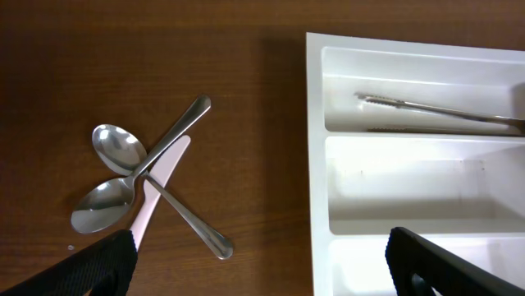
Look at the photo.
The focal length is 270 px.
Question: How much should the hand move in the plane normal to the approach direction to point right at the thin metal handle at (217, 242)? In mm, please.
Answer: Left by 48 millimeters and down by 143 millimeters.

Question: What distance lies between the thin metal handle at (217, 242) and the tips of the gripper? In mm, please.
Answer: About 205 millimeters.

